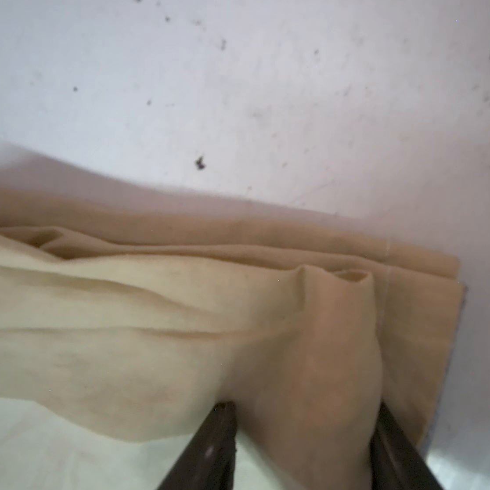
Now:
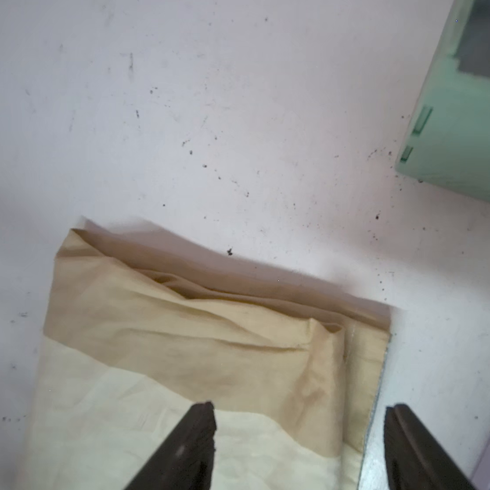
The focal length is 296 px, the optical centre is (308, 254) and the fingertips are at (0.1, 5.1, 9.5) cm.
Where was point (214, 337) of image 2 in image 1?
[129, 325]
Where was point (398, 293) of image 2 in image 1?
out of view
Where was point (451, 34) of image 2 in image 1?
out of view
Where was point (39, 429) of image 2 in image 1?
out of view
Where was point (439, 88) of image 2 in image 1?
out of view
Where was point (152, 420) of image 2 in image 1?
[57, 473]
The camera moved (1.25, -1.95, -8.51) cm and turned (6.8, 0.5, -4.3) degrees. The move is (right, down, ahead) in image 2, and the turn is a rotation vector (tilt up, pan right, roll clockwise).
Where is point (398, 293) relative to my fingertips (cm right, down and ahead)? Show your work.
In image 1: out of view, so can't triangulate
Depth ~ 16.6 cm
Right of the camera = (x - centre x) * depth / focal length = (398 - 308) * 16.6 / 296 = 5.0 cm
Down from the camera = (y - centre y) * depth / focal length = (293 - 254) * 16.6 / 296 = 2.2 cm
From the fingertips = (right, down, depth) - fingertips = (5.0, 2.2, 16.6) - (0.1, 5.1, 9.5) = (4.9, -2.9, 7.1) cm
Would closing now pinch that exact spot? no
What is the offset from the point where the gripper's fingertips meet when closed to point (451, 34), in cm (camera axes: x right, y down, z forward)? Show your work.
In image 1: out of view, so can't triangulate
Depth ~ 7.7 cm
Right of the camera ~ 3.7 cm
Down from the camera ~ -5.3 cm
From the fingertips = (right, down, depth) - fingertips = (3.7, -5.3, 7.7) - (0.1, 5.1, 9.5) = (3.6, -10.4, -1.8) cm
Would closing now pinch that exact spot? no
